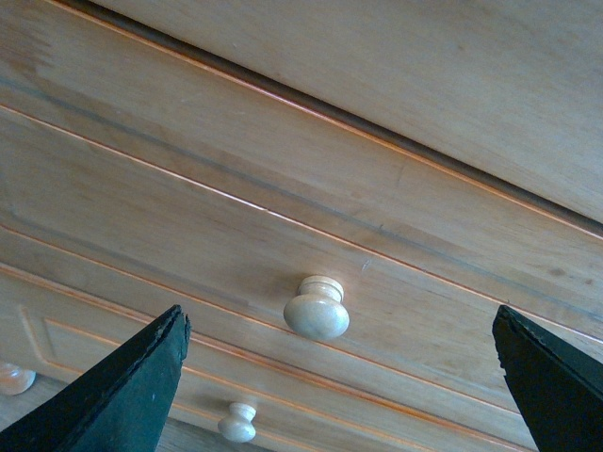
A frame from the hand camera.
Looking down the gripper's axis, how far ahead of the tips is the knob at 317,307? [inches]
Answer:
About 1.2 inches.
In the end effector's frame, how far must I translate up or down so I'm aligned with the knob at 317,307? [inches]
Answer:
1.0 inches down.
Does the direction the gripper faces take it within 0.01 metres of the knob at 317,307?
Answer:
No.
